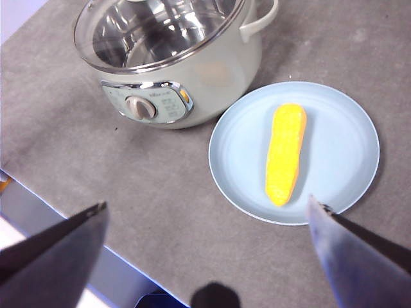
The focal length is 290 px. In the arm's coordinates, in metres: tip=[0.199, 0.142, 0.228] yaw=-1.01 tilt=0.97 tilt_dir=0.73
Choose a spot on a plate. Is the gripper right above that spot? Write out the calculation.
Plate: pixel (347, 122)
Where the gripper would land: (255, 285)
Offset right in the image ≈ 0.132 m
Offset up in the image ≈ 0.182 m
Image right, in the arm's axes = (cos(yaw), sin(yaw)) = (cos(-1.01), sin(-1.01)) = (0.532, -0.847)
Image up, in the arm's axes = (-sin(yaw), cos(yaw)) = (0.847, 0.532)
Move = offset right × image right + offset up × image up = 0.132 × (0.532, -0.847) + 0.182 × (0.847, 0.532) = (0.224, -0.015) m
New position = tip + move = (0.199, 0.142) + (0.224, -0.015) = (0.423, 0.127) m
Length of the move = √(0.224² + (-0.015)²) = 0.225 m
Lined up (within 0.02 m)? 0.225 ≥ 0.02, so no
